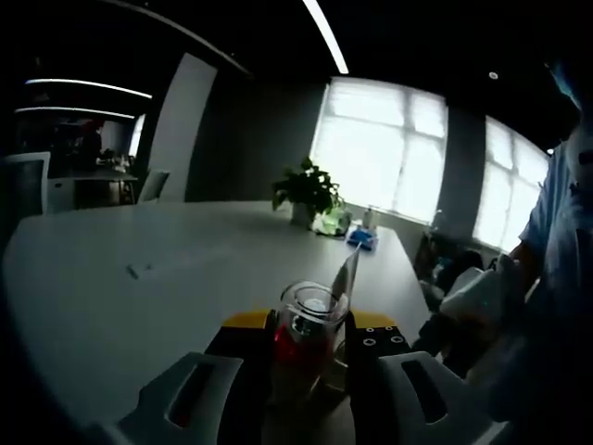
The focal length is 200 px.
Of point (324,179) and point (271,165), which is a longer way from the camera?
point (271,165)

Can you see whether the potted plant at (305,191) or point (157,317) is farther from the camera?
potted plant at (305,191)

Give me the range from the camera to point (387,197). (in m) Digits only.
2.25

From the camera's point of view, how much farther is point (409,167) than point (281,190) in m? Digits only.
1.00

What distance separates the potted plant at (305,191) from point (271,165) in m? Digits only.
1.82

what depth is point (145,134) at
(in m) Digits only.
1.93

Tell me how far it is between point (409,167) and point (324,179). (in m) Digits only.
1.65

